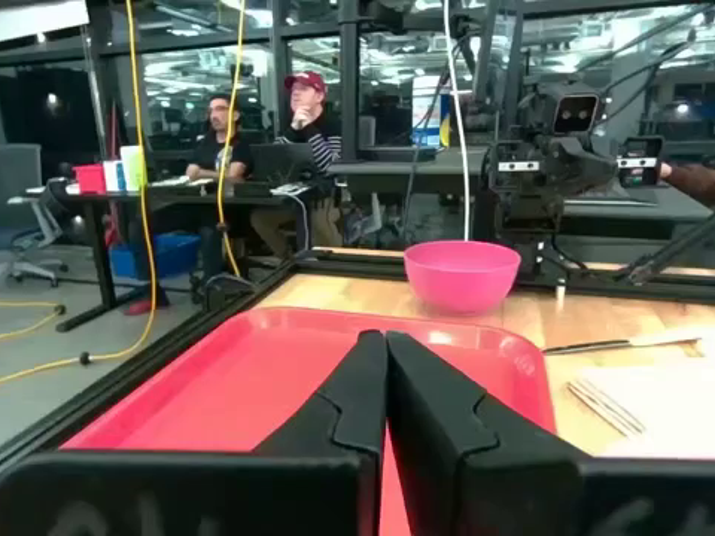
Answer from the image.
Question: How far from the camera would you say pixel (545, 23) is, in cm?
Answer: About 321.4 cm

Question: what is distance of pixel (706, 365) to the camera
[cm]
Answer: About 52.1 cm

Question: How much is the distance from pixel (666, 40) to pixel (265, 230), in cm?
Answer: About 305.7 cm

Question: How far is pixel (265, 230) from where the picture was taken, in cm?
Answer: About 308.7 cm

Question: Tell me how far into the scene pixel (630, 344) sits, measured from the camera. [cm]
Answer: About 56.5 cm

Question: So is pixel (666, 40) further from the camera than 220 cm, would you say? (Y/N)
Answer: Y

